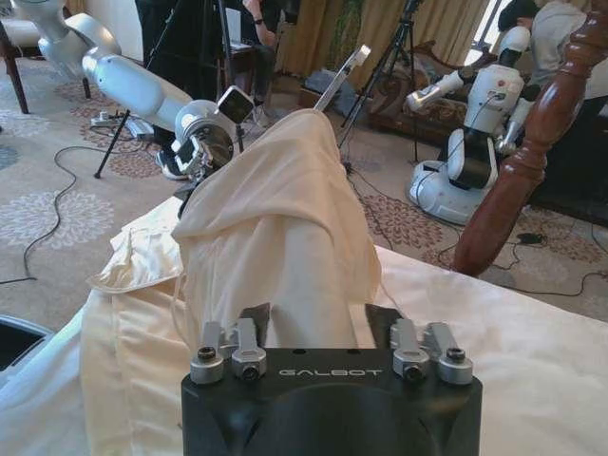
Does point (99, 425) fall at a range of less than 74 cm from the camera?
yes
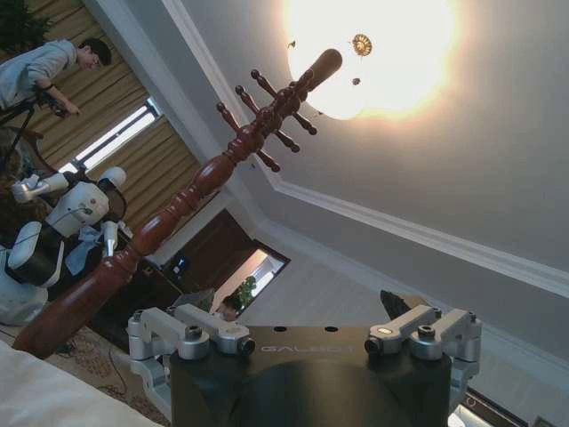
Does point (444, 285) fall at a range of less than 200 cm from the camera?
no
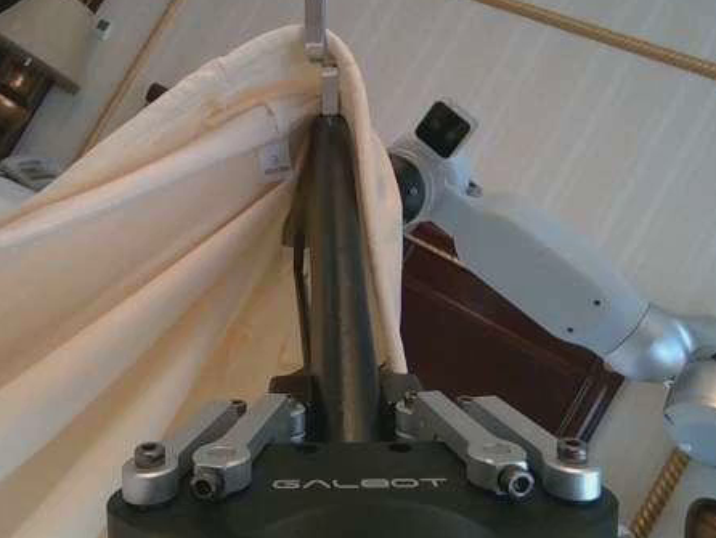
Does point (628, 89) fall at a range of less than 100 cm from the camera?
no
